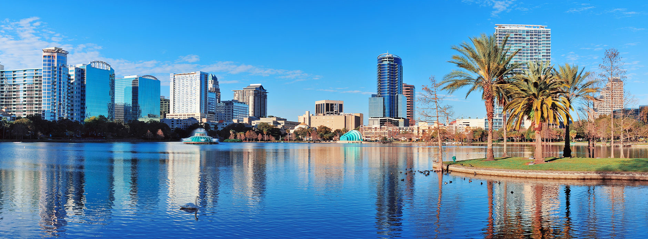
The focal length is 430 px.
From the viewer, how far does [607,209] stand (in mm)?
20419

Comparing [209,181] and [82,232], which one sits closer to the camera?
[82,232]

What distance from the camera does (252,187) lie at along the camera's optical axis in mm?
29449

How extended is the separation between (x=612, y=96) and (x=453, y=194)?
2515 centimetres

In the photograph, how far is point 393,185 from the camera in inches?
1191

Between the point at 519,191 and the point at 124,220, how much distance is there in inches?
872

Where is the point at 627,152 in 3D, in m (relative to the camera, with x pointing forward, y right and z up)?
(77.54, 55.01, -5.93)

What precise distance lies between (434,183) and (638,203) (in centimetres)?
1225

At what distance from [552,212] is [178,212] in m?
17.7

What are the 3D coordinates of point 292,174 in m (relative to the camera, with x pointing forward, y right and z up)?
(38.23, -2.79, -4.95)

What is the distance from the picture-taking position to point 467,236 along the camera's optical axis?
15.8 metres

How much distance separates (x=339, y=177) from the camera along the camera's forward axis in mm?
36033

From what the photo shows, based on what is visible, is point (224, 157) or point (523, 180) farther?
point (224, 157)

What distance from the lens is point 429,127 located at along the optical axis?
154ft

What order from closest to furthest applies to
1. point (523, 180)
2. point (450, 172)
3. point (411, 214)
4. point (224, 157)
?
point (411, 214) < point (523, 180) < point (450, 172) < point (224, 157)

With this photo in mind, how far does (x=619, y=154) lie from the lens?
68052 mm

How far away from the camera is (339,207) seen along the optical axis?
2181 cm

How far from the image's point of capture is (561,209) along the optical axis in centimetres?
2073

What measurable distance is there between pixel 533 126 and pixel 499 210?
733 inches

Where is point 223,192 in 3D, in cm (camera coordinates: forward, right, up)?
(2662, -624, -456)

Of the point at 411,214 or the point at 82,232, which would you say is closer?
the point at 82,232

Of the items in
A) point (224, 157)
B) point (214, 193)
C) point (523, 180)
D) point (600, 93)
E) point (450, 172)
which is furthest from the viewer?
point (224, 157)

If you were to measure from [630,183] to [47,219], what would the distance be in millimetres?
34172
